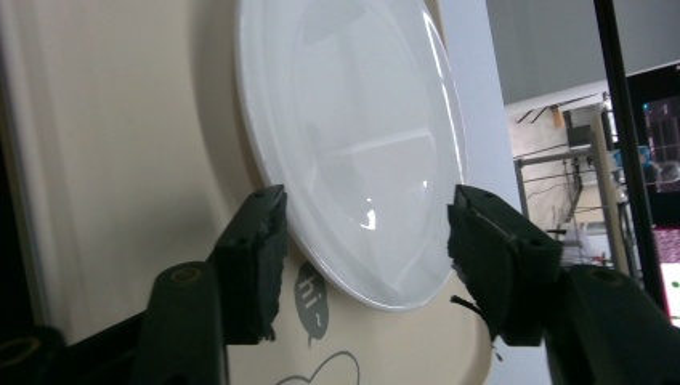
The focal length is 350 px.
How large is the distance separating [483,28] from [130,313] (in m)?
0.484

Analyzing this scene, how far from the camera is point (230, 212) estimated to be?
4.76 inches

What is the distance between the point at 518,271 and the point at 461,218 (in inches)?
0.89

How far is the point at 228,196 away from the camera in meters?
0.121

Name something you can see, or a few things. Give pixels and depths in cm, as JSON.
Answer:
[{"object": "tray", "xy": [103, 121], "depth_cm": 9.4}, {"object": "plate", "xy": [345, 121], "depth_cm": 17.8}]

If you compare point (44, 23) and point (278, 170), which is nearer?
point (44, 23)

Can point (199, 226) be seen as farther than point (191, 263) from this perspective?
Yes

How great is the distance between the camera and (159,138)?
0.346 feet

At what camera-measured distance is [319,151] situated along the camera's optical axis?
15.9 cm

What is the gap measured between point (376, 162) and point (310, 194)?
5.8 centimetres

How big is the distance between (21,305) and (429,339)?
20.1 cm

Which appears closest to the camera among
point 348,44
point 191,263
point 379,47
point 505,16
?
point 191,263

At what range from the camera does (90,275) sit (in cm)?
8.7

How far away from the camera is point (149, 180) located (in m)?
0.102

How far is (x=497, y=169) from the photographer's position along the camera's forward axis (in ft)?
1.344

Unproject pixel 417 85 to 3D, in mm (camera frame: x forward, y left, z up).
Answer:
(247, -56, 75)

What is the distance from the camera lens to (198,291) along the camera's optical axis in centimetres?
6.2

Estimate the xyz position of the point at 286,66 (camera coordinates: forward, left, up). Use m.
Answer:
(0.149, 0.023, 0.054)
